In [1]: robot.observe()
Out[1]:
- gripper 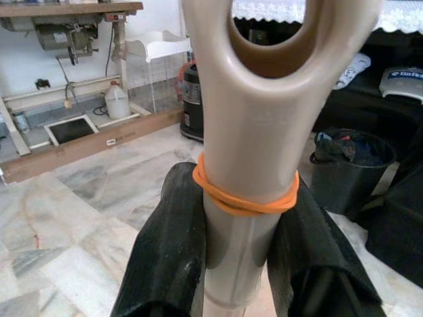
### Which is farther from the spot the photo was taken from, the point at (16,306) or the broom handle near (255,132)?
The point at (16,306).

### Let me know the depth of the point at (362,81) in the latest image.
108.3 cm.

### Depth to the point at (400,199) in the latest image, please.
85.5 cm.

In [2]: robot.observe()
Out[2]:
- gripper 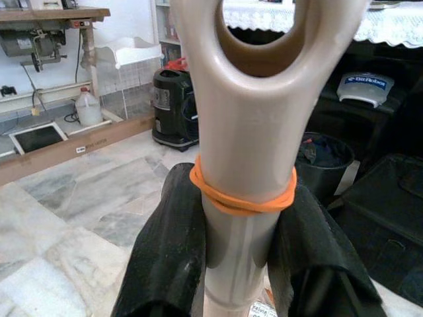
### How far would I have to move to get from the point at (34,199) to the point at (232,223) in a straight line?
142.1 cm.

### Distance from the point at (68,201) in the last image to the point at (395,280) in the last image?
129.3 cm.

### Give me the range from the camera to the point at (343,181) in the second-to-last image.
100.1 cm.

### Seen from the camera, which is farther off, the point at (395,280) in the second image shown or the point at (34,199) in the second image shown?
The point at (34,199) in the second image shown.

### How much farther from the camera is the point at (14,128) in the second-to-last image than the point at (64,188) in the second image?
23.9 cm.

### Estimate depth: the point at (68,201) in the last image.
120.3 cm.

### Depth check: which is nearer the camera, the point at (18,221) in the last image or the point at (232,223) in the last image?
The point at (232,223) in the last image.

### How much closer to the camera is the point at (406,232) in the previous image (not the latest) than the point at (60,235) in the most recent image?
20.8 cm.

